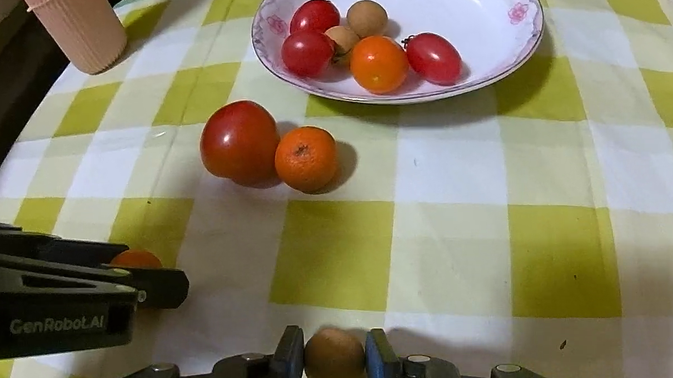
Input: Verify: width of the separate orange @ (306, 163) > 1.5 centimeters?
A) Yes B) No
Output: A) Yes
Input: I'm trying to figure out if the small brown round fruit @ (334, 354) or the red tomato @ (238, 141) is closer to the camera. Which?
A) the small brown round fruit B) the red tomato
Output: A) the small brown round fruit
